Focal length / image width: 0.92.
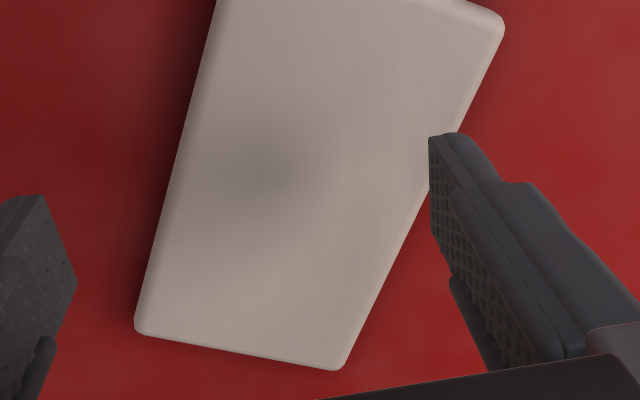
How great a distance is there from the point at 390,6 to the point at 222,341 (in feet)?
0.414

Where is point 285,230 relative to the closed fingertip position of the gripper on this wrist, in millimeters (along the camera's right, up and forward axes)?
(8, -7, 38)

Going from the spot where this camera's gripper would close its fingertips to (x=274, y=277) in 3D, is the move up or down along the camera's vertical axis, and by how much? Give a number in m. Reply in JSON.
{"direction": "down", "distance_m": 0.023}

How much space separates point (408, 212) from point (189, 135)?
0.073m

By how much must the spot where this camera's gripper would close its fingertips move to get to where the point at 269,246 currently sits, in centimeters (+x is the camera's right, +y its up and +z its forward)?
(0.2, -1.2, 4.0)

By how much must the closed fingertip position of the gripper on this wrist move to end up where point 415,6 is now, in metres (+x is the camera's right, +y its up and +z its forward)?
(0.045, 0.055, 0.008)

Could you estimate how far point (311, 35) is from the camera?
0.161 m

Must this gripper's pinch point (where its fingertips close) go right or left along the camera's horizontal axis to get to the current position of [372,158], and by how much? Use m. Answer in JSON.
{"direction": "right", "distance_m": 0.035}

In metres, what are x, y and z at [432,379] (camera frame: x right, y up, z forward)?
(0.047, -0.076, 0.250)

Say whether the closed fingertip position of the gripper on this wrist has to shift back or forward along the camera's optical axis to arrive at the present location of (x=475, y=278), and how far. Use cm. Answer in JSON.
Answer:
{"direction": "back", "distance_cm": 3.1}

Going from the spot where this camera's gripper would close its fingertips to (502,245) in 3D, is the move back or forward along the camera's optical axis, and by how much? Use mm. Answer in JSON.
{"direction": "back", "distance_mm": 48}

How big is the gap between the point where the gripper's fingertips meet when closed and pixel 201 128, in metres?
0.034

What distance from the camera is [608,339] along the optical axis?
80mm

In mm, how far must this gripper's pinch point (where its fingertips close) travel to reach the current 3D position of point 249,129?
31

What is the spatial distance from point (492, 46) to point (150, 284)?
0.428 feet

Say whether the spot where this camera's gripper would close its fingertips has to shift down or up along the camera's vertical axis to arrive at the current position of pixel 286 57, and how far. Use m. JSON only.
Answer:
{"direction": "up", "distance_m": 0.042}

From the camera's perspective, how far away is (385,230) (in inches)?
7.65

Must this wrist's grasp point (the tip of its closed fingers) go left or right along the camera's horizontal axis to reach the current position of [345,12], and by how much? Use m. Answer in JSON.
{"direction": "right", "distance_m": 0.026}

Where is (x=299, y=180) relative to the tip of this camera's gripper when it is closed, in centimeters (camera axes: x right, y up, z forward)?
(1.2, 0.9, 3.0)

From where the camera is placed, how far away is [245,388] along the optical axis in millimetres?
242
